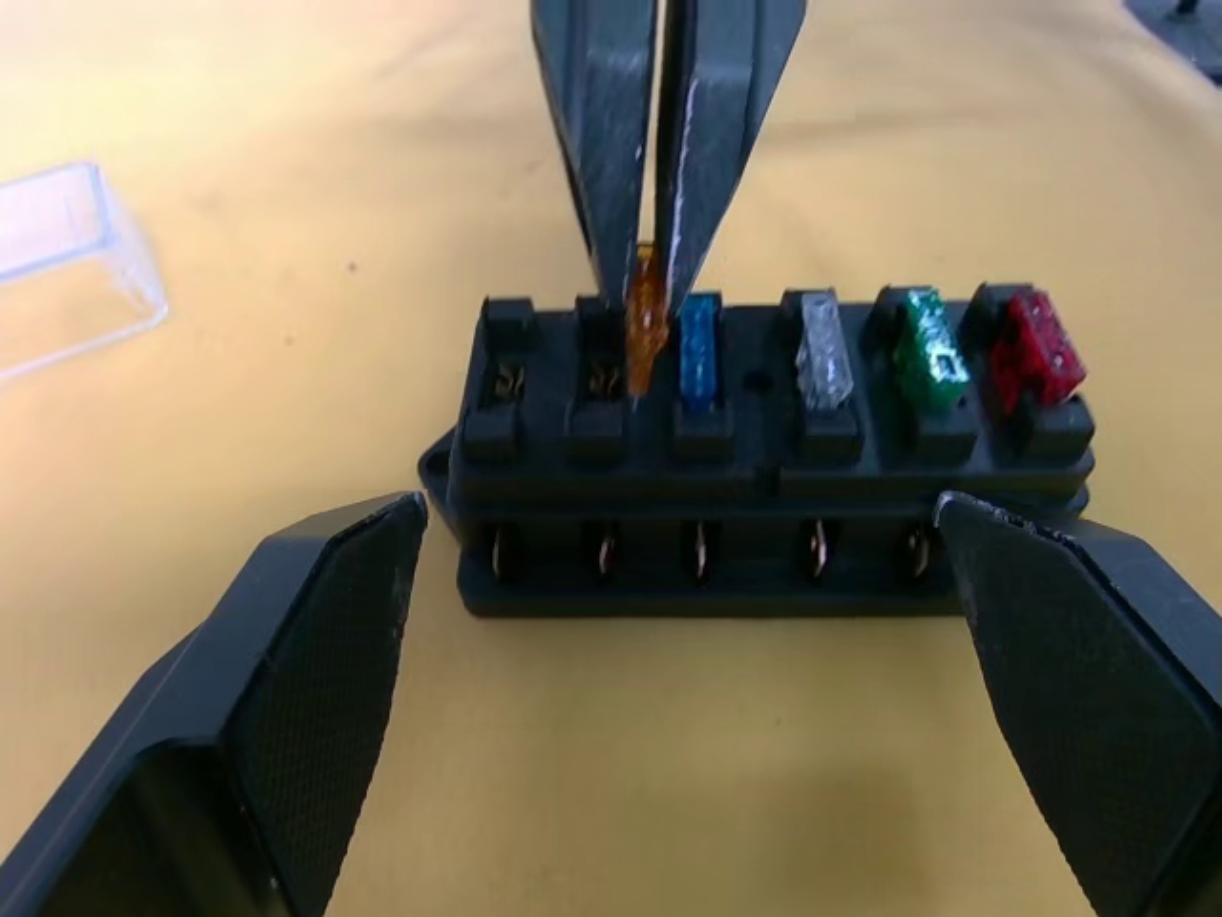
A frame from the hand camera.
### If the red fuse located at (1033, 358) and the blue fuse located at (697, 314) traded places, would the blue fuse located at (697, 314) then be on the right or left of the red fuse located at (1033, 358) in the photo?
Right.

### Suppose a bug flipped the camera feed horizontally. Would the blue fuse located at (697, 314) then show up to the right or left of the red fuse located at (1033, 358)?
Right.

